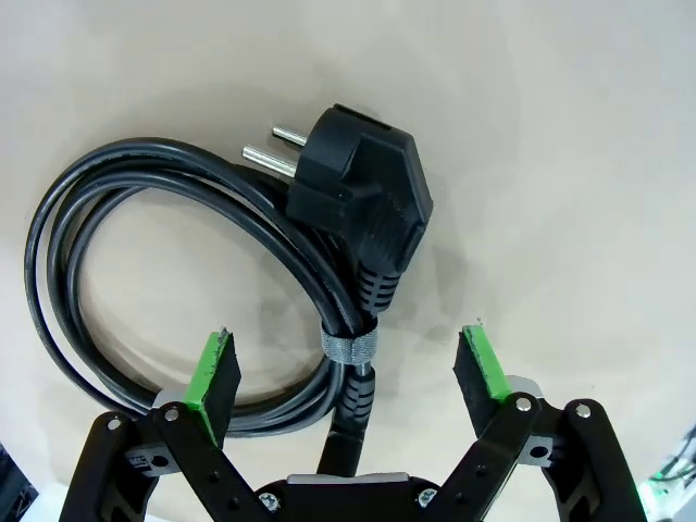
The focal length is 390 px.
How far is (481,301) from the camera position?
150 mm

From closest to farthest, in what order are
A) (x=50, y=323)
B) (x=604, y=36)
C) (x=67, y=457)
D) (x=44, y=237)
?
(x=604, y=36), (x=44, y=237), (x=50, y=323), (x=67, y=457)

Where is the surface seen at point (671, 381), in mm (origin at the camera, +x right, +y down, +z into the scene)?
(199, 70, 176)

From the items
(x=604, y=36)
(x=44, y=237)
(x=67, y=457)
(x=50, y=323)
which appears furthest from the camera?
(x=67, y=457)

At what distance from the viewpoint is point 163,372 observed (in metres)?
0.174

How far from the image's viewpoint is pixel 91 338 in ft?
0.549

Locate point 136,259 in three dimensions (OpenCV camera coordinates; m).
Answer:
(-0.086, -0.003, 0.145)

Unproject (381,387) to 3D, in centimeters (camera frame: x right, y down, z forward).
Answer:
(1.5, 5.5, 17.2)

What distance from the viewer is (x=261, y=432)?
17.9cm

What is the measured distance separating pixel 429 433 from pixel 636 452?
0.180 meters

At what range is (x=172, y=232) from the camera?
0.458 feet

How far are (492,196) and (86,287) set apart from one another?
175mm

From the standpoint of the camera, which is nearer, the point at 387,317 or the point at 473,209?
the point at 473,209

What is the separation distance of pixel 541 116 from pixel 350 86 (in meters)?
0.065

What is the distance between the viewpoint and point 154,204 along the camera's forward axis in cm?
13.5

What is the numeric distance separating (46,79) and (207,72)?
0.074m

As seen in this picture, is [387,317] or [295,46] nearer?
[295,46]

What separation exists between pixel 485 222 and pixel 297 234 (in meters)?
0.067

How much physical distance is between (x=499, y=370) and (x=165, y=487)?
9.75 inches

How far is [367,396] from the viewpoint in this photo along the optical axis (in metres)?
0.148

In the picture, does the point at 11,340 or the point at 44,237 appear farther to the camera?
the point at 11,340

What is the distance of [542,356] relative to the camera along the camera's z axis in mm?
163

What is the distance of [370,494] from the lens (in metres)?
0.074
